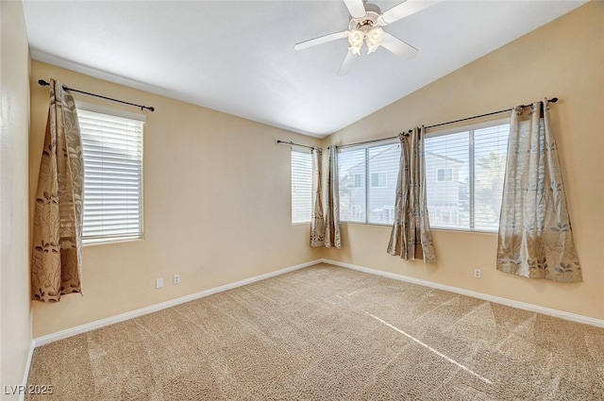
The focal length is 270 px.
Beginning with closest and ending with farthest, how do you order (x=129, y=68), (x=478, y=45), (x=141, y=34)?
(x=141, y=34)
(x=129, y=68)
(x=478, y=45)

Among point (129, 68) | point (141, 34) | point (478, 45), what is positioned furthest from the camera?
point (478, 45)

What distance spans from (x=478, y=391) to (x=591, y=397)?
0.69m

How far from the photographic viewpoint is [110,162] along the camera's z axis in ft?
9.12

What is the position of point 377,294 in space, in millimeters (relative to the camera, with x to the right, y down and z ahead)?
(997, 1255, 3545)

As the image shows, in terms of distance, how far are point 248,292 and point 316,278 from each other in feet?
3.69

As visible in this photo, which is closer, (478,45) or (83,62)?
(83,62)

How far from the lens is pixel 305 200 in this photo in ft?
16.4

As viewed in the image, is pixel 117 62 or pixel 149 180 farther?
pixel 149 180

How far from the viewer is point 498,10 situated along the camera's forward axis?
8.59ft

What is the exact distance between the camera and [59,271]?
230cm

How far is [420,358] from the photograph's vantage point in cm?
216

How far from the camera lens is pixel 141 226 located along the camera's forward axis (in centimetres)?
299

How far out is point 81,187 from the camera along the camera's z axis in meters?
2.44

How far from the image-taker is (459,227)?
3.59 metres

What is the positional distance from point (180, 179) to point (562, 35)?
4539 mm

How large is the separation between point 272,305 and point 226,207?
1.47 m

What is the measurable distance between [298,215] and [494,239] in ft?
9.57

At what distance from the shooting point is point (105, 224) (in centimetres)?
274

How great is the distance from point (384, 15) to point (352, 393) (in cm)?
261

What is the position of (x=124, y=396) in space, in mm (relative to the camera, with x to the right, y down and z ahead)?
(-1173, 1295, 1759)

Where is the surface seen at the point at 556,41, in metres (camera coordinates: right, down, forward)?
(2.73, -1.71, 2.87)

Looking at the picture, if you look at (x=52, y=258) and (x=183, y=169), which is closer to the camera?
(x=52, y=258)
